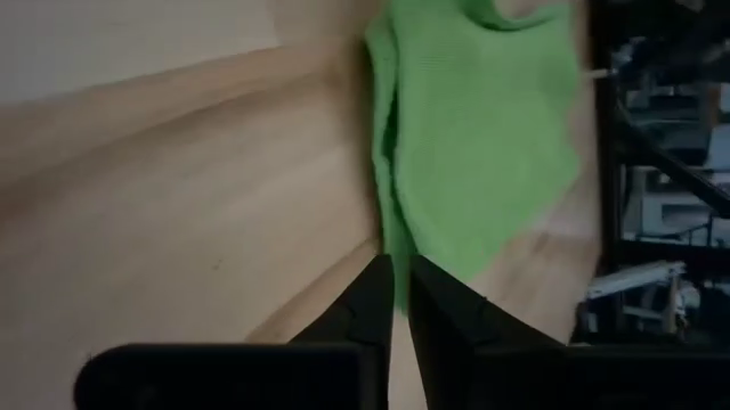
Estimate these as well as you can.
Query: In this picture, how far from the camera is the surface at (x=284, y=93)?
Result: Approximately 0.143 m.
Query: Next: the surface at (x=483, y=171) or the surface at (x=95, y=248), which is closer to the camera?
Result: The surface at (x=95, y=248).
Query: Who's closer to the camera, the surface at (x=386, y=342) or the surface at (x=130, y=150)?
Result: The surface at (x=386, y=342).
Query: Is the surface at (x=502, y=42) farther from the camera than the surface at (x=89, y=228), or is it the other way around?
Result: The surface at (x=502, y=42).
